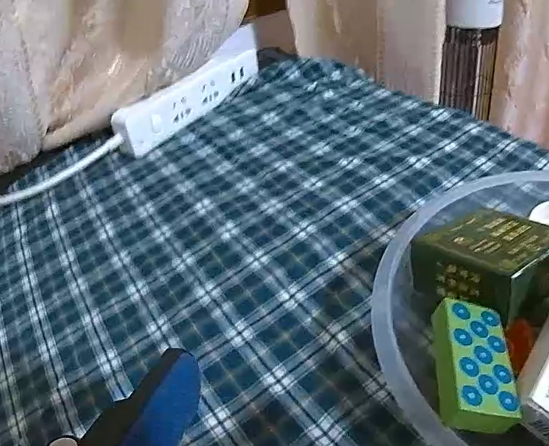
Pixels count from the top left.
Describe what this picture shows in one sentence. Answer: A table with a dark blue plaid cloth holds a white power strip near pale curtains and a clear round container with small boxes in it, while a dark gripper finger shows at the bottom edge.
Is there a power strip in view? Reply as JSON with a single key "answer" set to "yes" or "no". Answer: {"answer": "yes"}
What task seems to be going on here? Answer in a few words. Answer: Possibly handling small boxes in a container
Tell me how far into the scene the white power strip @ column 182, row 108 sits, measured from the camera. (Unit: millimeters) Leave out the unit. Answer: 446
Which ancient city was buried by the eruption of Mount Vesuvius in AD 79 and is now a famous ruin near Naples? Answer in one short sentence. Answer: The city was Pompeii.
